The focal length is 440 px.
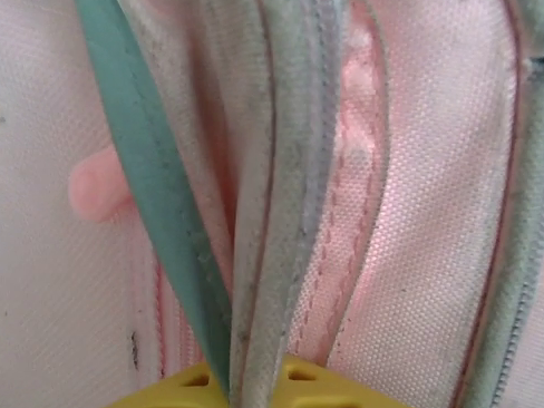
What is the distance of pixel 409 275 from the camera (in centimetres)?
8.6

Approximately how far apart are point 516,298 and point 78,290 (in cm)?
10.6

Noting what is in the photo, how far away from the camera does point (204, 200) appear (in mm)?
86

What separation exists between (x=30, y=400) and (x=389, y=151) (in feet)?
0.402

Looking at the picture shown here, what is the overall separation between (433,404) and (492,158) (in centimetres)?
5.0

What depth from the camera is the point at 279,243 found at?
7.0cm

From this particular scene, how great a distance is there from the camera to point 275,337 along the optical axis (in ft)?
0.231

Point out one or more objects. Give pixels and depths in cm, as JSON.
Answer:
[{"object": "bag", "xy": [425, 175], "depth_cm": 8.7}]

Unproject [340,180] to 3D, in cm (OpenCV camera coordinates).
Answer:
(1.3, -0.5, 8.4)

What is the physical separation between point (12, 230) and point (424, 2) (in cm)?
12.2

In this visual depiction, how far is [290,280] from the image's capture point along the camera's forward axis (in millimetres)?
70

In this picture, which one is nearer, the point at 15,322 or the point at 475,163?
the point at 475,163

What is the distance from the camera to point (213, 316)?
0.083 meters

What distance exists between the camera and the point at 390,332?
86mm

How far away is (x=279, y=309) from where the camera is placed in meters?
0.070

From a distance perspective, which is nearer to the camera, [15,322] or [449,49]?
[449,49]

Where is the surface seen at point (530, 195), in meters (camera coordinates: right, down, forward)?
(0.050, -0.002, 0.088)
